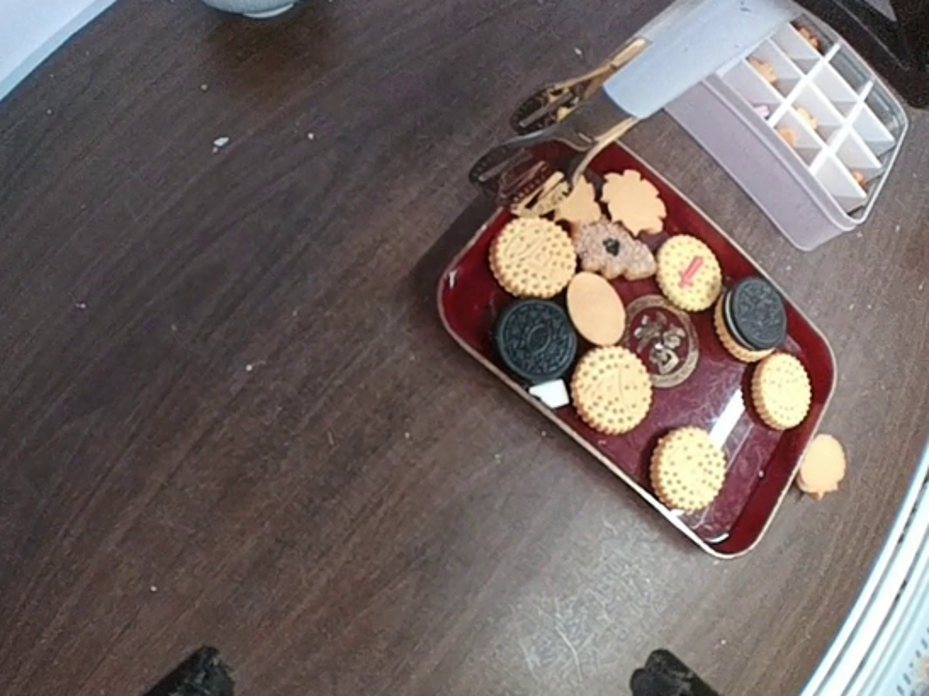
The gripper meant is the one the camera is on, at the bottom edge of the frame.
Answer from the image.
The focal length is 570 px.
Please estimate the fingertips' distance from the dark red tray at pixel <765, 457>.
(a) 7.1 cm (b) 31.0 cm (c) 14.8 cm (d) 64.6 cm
(b)
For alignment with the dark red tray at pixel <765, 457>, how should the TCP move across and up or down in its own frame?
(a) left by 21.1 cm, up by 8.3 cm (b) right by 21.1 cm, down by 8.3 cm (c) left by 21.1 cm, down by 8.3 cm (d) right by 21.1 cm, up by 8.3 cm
(b)
